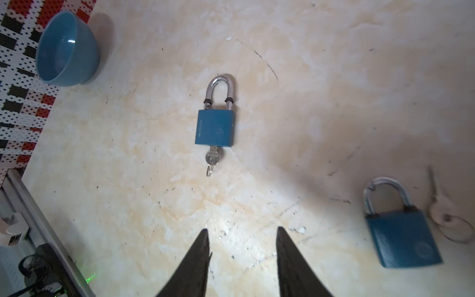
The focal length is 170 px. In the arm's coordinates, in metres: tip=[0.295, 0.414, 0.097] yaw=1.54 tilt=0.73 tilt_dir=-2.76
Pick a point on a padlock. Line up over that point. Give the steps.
Padlock: at (404, 242)
Going straight down, the gripper lands at: (266, 212)
Error right in the image ≈ 0.105 m
Error up in the image ≈ -0.013 m
Image right, in the arm's axes = (cos(yaw), sin(yaw)) = (cos(1.54), sin(1.54)) = (0.031, 1.000)
Image up, in the arm's axes = (-sin(yaw), cos(yaw)) = (-1.000, 0.031)
Move = error right × image right + error up × image up = 0.105 × (0.031, 1.000) + (-0.013) × (-1.000, 0.031) = (0.016, 0.105) m
New position = tip + move = (0.295, 0.414) + (0.016, 0.105) = (0.311, 0.519) m
Length of the move = √(0.016² + 0.105²) = 0.106 m
Lined up before moving (within 0.02 m)? 0.106 ≥ 0.02, so no
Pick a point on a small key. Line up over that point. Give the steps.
Small key: at (213, 156)
Going straight down, the gripper lands at: (266, 212)
Error right in the image ≈ -0.057 m
Error up in the image ≈ 0.056 m
Image right, in the arm's axes = (cos(yaw), sin(yaw)) = (cos(1.54), sin(1.54)) = (0.031, 1.000)
Image up, in the arm's axes = (-sin(yaw), cos(yaw)) = (-1.000, 0.031)
Move = error right × image right + error up × image up = -0.057 × (0.031, 1.000) + 0.056 × (-1.000, 0.031) = (-0.058, -0.055) m
New position = tip + move = (0.295, 0.414) + (-0.058, -0.055) = (0.237, 0.359) m
Length of the move = √((-0.058)² + (-0.055)²) = 0.080 m
Lined up before moving (within 0.02 m)? 0.080 ≥ 0.02, so no
